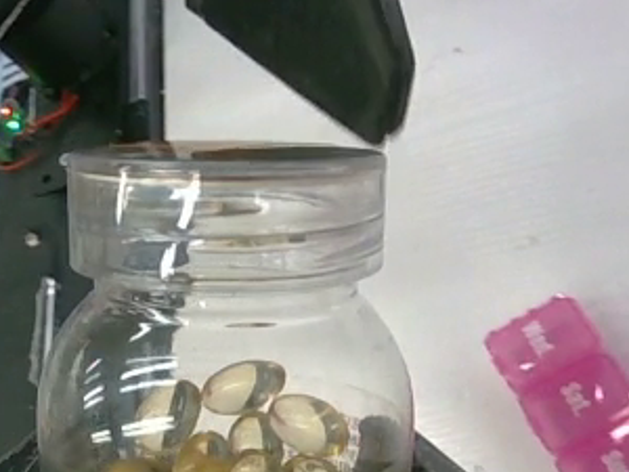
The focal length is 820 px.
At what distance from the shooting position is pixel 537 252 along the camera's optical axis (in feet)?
1.230

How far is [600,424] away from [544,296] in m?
0.070

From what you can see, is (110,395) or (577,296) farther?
(577,296)

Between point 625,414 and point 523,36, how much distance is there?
0.202 m

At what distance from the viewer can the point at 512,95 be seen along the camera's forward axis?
1.363 ft

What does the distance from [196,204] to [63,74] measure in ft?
1.543

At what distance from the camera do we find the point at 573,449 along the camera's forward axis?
1.021 feet

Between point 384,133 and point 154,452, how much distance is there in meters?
0.064

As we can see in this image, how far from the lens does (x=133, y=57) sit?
0.522m

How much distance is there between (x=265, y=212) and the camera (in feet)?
0.274

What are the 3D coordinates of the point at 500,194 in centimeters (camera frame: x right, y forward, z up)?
(8.5, 39.4, 1.8)

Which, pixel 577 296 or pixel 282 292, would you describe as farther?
pixel 577 296

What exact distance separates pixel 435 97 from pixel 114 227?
363mm

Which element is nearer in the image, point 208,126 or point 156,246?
point 156,246

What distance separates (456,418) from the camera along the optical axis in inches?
13.98

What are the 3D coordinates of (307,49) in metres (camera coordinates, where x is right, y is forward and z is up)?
(-0.002, 0.140, 0.030)

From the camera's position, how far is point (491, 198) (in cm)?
39.6

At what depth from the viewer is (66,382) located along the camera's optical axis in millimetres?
94

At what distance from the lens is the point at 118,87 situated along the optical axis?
0.517 m

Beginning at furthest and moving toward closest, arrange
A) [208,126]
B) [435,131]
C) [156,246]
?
[208,126] → [435,131] → [156,246]

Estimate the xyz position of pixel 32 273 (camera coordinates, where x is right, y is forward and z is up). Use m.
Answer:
(-0.172, 0.486, -0.023)

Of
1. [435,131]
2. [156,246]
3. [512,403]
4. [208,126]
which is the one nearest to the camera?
[156,246]

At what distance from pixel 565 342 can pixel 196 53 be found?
29.8 cm
